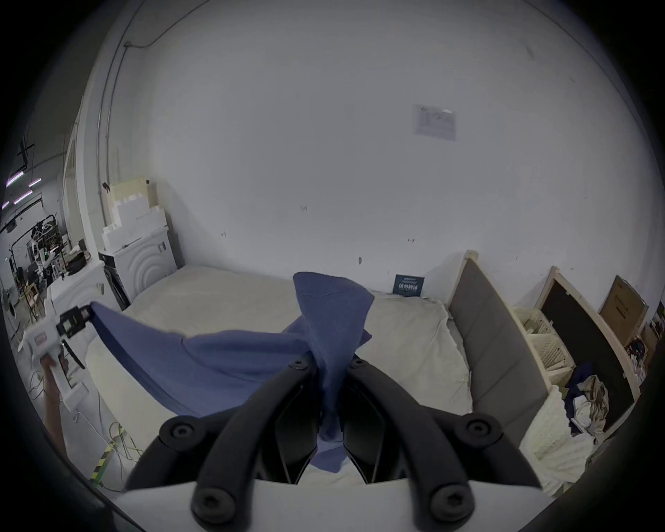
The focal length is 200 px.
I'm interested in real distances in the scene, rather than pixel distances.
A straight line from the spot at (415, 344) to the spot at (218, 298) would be 42.5 inches long.
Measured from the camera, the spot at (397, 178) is 35.2 inches away.
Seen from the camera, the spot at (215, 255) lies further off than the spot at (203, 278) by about 7.7 inches.
